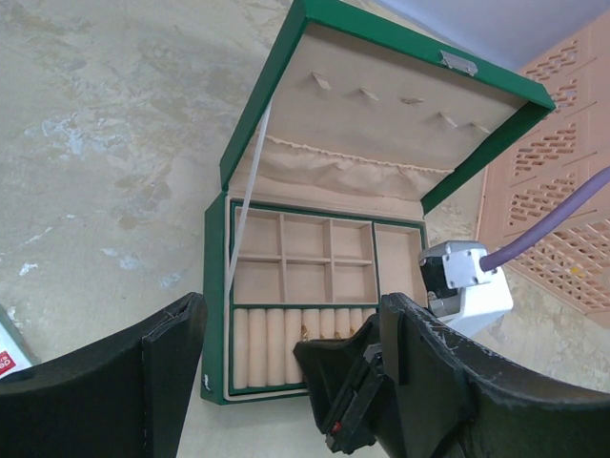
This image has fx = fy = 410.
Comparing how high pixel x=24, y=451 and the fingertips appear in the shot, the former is lower.
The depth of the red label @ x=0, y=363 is 26.7 cm.
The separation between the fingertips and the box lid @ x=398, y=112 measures 22.7 cm.
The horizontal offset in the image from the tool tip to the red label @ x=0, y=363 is 20.3 cm left.
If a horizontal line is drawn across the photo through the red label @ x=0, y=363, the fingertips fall above it.
